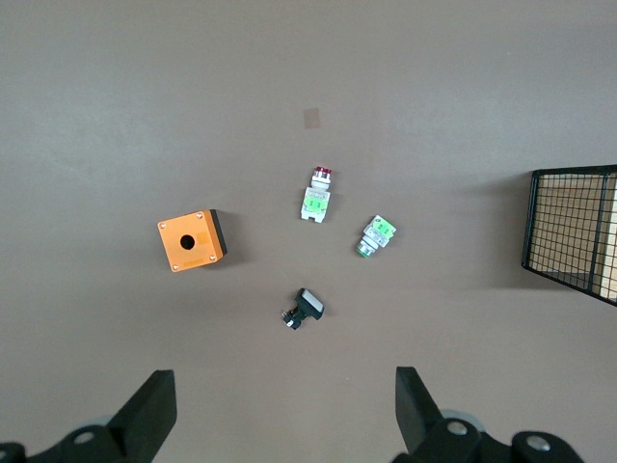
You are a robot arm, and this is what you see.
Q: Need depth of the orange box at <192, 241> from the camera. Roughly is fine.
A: The depth is 555 millimetres.
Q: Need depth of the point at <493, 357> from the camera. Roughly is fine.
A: The depth is 625 millimetres.
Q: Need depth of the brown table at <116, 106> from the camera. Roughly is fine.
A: The depth is 581 millimetres.
